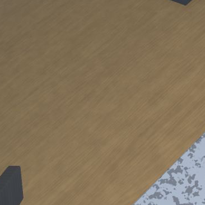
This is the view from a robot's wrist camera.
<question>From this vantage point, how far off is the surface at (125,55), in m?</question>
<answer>1.576 meters</answer>
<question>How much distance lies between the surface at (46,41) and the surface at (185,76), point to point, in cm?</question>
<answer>98.4 centimeters</answer>
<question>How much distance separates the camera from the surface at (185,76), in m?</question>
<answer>1.352 meters</answer>
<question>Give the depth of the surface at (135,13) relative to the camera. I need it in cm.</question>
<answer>177.0 centimeters</answer>
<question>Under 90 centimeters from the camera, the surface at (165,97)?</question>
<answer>no</answer>
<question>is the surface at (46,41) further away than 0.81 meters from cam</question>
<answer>yes</answer>
